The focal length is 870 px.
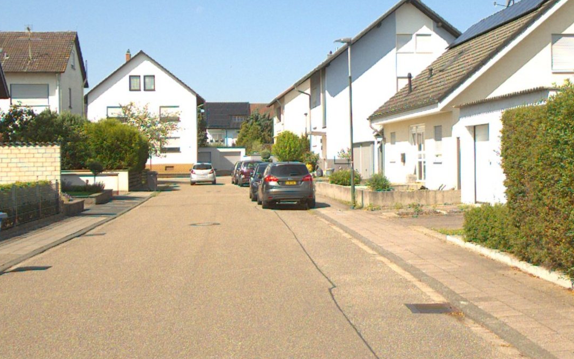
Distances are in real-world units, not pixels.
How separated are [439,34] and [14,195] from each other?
1607 inches

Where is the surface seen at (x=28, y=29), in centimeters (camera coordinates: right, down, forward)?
(-1728, -953, 5818)

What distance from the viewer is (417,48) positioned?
56.5 metres

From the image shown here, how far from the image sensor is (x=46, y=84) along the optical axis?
57.8 metres

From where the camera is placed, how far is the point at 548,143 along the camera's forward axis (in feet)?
31.9

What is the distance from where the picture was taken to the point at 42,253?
15.6m

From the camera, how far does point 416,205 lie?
2609cm

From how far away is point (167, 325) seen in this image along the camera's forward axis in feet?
27.0

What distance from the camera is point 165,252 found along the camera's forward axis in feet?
49.1

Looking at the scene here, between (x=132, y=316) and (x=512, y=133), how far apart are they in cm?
563

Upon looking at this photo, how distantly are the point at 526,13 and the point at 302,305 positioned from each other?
24416mm

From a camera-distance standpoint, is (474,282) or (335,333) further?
(474,282)

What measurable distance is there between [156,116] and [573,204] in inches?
2316

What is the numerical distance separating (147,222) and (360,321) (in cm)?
1514

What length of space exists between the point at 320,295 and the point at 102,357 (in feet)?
11.7

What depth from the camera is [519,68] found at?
29.5 m

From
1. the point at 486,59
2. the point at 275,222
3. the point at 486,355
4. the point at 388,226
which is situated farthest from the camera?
the point at 486,59

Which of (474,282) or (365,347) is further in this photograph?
(474,282)

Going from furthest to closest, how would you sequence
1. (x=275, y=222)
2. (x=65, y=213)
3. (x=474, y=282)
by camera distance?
(x=65, y=213)
(x=275, y=222)
(x=474, y=282)

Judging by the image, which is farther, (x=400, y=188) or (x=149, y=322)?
(x=400, y=188)

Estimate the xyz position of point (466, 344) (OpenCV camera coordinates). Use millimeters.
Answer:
(1549, 1356, 7460)

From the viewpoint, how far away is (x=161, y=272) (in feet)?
40.0

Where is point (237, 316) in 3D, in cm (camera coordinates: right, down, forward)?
(-49, 129, 864)
